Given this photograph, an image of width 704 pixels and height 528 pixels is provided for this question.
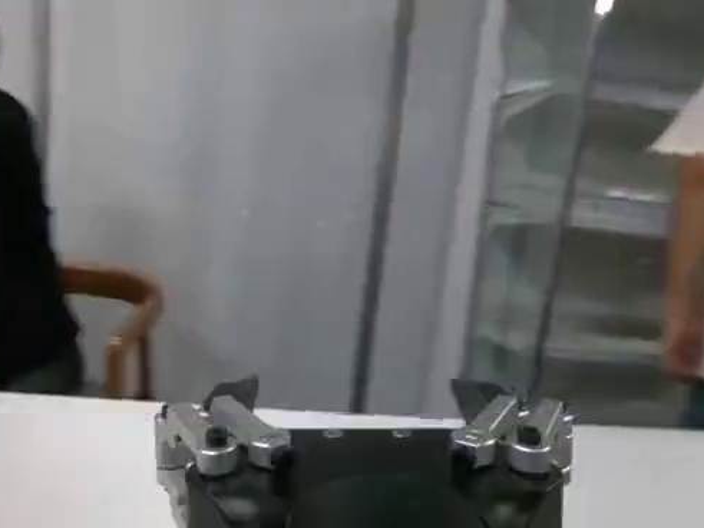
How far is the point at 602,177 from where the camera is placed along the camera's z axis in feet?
4.519

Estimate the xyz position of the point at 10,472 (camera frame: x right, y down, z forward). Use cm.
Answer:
(-29.8, 18.2, 39.4)

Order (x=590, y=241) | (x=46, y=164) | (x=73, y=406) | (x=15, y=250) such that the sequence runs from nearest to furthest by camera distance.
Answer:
(x=73, y=406) < (x=15, y=250) < (x=590, y=241) < (x=46, y=164)

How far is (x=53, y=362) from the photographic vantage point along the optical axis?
0.895 meters

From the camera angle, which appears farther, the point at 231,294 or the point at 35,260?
the point at 231,294

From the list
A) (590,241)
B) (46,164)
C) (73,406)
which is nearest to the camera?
(73,406)

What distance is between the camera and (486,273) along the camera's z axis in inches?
60.91

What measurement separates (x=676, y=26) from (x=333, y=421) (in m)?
1.345

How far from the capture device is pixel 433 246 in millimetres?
1888

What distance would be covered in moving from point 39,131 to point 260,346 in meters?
1.104

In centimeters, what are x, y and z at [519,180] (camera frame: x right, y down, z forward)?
(48.7, -24.4, 140.4)

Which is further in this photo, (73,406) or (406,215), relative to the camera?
(406,215)

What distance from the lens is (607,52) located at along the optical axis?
1.221 metres

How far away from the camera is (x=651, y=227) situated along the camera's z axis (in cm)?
136.3

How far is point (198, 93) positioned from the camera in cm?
168.1

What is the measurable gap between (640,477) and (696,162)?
0.549 metres

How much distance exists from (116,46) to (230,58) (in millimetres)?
389

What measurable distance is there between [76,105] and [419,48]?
1.254m

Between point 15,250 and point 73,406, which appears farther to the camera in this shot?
point 15,250

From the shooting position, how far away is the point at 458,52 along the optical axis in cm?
180.5

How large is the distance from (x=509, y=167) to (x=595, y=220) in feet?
0.950

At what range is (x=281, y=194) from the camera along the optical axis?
1.778m

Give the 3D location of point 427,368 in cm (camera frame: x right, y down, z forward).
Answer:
(30.9, 42.7, 195.5)
